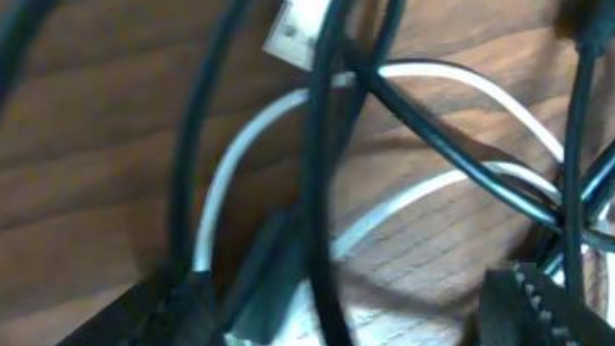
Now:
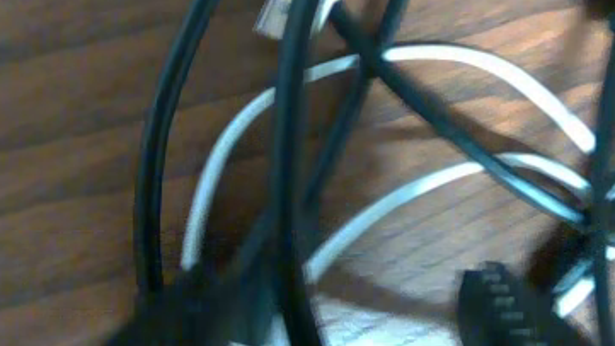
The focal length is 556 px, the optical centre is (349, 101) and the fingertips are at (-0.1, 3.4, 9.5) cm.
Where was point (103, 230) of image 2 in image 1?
[114, 240]
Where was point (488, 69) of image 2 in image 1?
[471, 83]
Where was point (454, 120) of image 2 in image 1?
[441, 131]
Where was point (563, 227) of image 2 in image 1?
[536, 228]
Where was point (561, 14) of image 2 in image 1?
[534, 34]
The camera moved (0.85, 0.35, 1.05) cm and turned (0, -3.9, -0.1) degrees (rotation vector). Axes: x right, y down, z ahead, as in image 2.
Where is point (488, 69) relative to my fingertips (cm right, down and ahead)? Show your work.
In image 1: (471, 83)
Lens distortion: small
Without the rotation = (471, 83) rotated by (0, 3.9, 0.1) degrees = (511, 83)
Parallax in x = 511 - 488 = 23 px
Pixels from centre = 511 - 349 = 162 px
Depth = (focal length × move right - pixels from centre × move ahead) / parallax = (556 × 0.85 - 162 × 1.05) / 23 = (472.6 - 170.1) / 23 = 302.5 / 23 = 13.2 cm
Right of the camera = (x - centre x) × depth / focal length = (488 - 349) × 13.2 / 556 = 3.3 cm
Down from the camera = (y - centre y) × depth / focal length = (69 - 101) × 13.2 / 556 = -0.8 cm
Offset = (right, down, depth) - fingertips = (3.3, -0.8, 13.2) - (-0.1, 3.4, 9.5) = (3.4, -4.2, 3.7) cm
Between the fingers? no
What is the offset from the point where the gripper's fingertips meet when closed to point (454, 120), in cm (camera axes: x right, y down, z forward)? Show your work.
In image 1: (441, 131)
Lens distortion: small
Without the rotation = (441, 131) rotated by (0, 3.9, 0.1) degrees = (480, 132)
Parallax in x = 480 - 454 = 26 px
Pixels from centre = 480 - 349 = 131 px
Depth = (focal length × move right - pixels from centre × move ahead) / parallax = (556 × 0.85 - 131 × 1.05) / 26 = (472.6 - 137.55) / 26 = 335.05 / 26 = 12.9 cm
Right of the camera = (x - centre x) × depth / focal length = (454 - 349) × 12.9 / 556 = 2.4 cm
Down from the camera = (y - centre y) × depth / focal length = (120 - 101) × 12.9 / 556 = 0.4 cm
Offset = (right, down, depth) - fingertips = (2.4, 0.4, 12.9) - (-0.1, 3.4, 9.5) = (2.5, -3.0, 3.4) cm
Between the fingers? no
